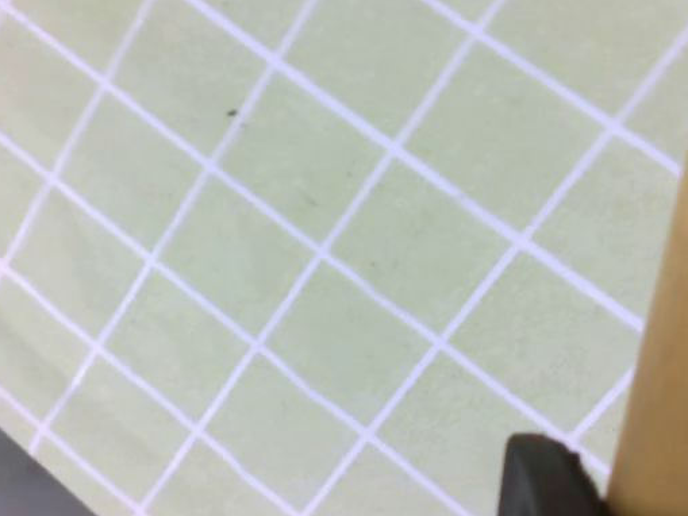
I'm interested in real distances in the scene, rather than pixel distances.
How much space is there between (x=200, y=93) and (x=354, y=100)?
0.052 m

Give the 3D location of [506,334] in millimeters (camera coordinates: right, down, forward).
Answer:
(49, 23, 249)

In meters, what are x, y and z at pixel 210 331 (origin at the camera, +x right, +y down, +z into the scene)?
(-0.046, 0.025, 0.275)

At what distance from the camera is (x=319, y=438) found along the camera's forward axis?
0.271 meters

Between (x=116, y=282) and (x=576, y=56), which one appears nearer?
(x=576, y=56)

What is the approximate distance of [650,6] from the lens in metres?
0.225

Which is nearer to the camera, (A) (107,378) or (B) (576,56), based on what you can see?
(B) (576,56)

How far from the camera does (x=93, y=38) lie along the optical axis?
27.1 centimetres

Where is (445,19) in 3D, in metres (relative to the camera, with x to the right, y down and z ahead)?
(0.029, -0.069, 0.240)

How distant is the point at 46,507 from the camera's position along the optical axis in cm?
43.5

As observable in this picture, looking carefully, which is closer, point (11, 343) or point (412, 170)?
point (412, 170)

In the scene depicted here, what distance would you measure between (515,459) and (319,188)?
6.28 inches

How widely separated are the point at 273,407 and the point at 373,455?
1.46 inches

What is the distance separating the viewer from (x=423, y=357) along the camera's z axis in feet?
0.843

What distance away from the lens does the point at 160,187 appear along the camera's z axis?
0.272 metres

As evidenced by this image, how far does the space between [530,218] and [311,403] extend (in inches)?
3.65

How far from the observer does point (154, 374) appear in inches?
11.18

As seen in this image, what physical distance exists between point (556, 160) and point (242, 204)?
0.323ft

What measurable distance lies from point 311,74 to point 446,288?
78 millimetres

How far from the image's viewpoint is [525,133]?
9.40 inches

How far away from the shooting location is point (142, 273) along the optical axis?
0.279 meters
